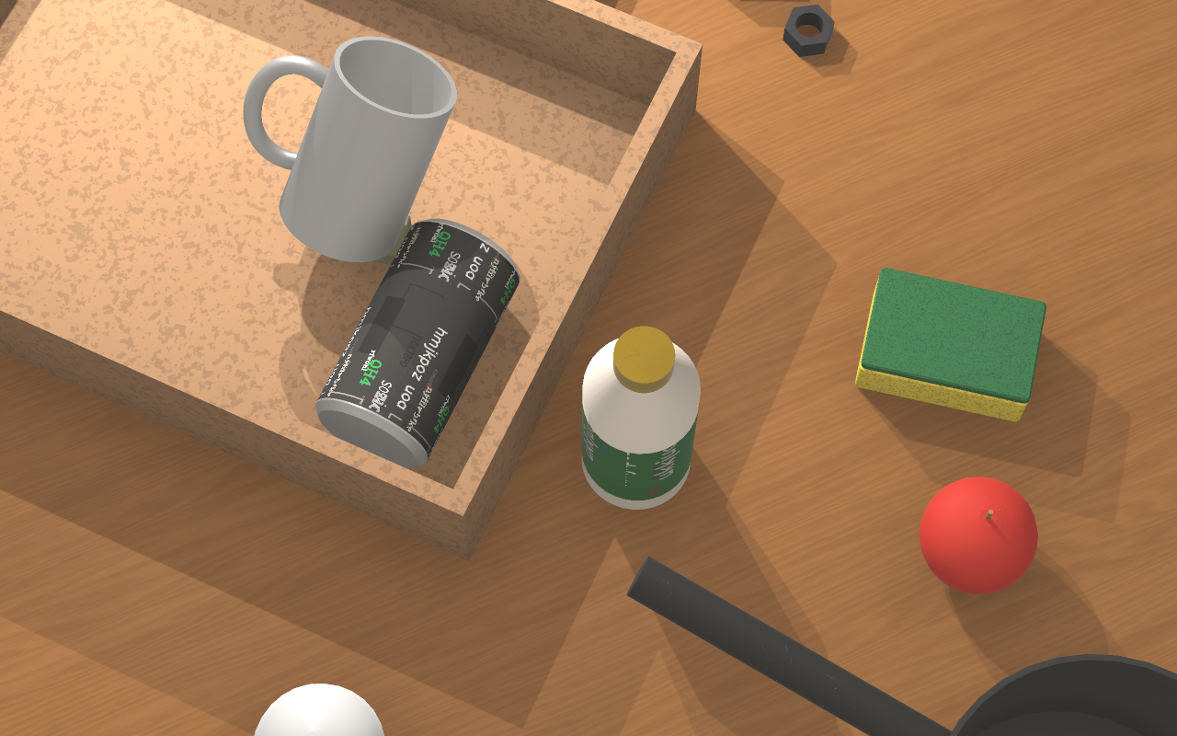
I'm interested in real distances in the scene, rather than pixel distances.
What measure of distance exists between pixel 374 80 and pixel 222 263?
140mm

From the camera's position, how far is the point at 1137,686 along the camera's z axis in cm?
115.2

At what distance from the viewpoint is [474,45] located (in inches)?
53.49

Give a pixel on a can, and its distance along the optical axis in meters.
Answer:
(418, 342), 1.217 meters

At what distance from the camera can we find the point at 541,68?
1353mm

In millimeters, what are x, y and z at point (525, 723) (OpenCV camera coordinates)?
(-33, 184, 1210)

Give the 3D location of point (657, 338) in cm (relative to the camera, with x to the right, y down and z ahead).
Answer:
(3.3, -1.5, 113.4)

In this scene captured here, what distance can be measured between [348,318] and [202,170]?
0.126m

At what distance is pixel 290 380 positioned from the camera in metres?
1.278

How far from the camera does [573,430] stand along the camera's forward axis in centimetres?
127.2

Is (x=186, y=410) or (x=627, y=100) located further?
(x=627, y=100)

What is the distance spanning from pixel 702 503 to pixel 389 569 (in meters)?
0.172

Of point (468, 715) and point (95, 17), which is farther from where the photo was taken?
point (95, 17)

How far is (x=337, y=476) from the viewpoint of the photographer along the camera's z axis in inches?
47.61

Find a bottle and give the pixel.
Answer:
(639, 419)

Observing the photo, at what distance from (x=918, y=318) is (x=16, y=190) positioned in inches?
20.11

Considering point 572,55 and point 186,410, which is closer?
point 186,410

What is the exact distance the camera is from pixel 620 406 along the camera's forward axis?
1.150 metres

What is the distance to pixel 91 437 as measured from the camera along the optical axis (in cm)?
126.8
